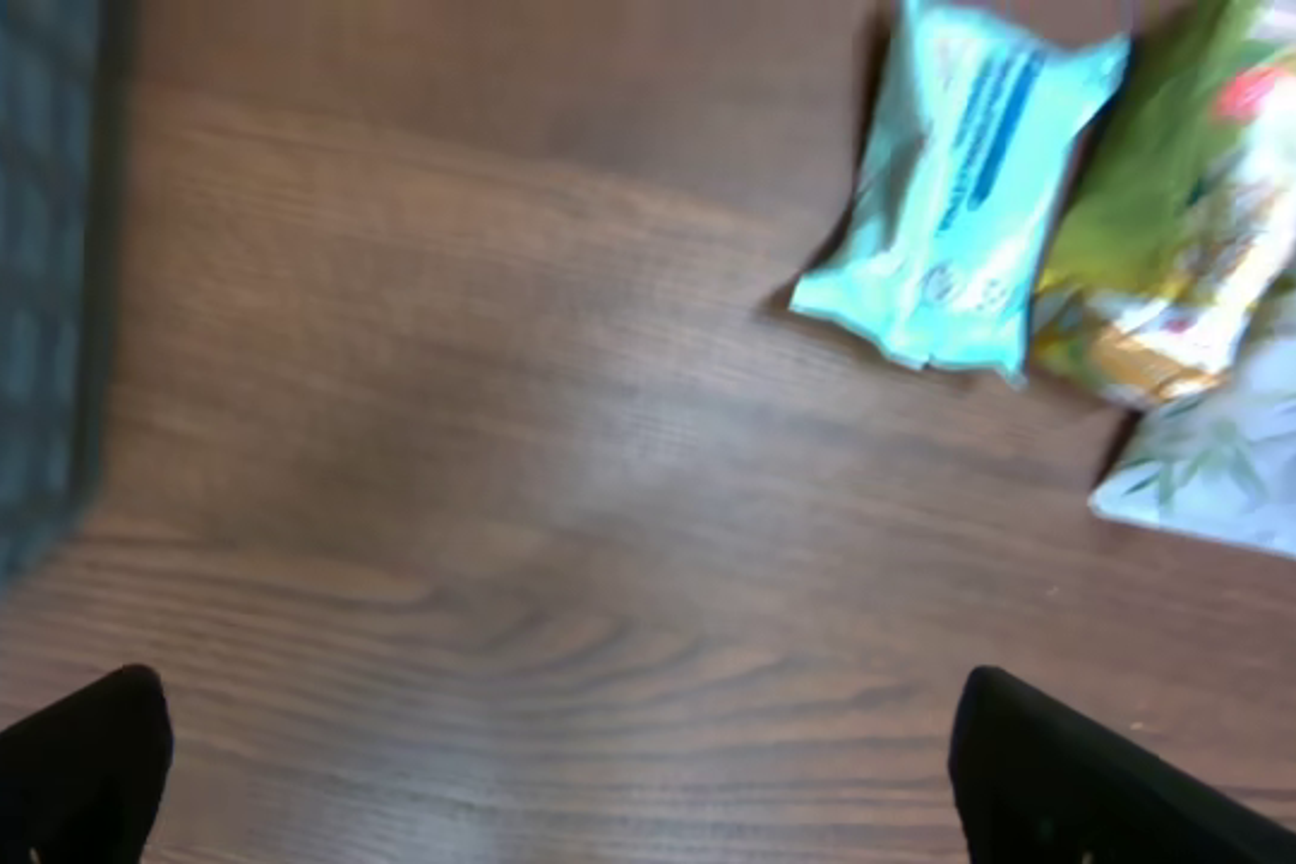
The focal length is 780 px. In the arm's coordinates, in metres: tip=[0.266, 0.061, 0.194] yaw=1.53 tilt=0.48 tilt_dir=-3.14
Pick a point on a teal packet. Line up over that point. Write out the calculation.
Teal packet: at (954, 181)
Where the gripper would land: (555, 539)
Gap right in the image: about 0.130 m
Gap up in the image: about 0.123 m
Image right, in the arm's axes = (cos(yaw), sin(yaw)) = (cos(1.53), sin(1.53)) = (0.041, 0.999)
Image up, in the arm's axes = (-sin(yaw), cos(yaw)) = (-0.999, 0.041)
Move = gap right * image right + gap up * image up = 0.130 * (0.041, 0.999) + 0.123 * (-0.999, 0.041) = (-0.118, 0.135) m
Goal = tip + move = (0.266, 0.061) + (-0.118, 0.135) = (0.148, 0.196) m
Distance to move = sqrt((-0.118)^2 + 0.135^2) = 0.179 m
Lined up already (within 0.02 m)? 0.179 >= 0.02, so no
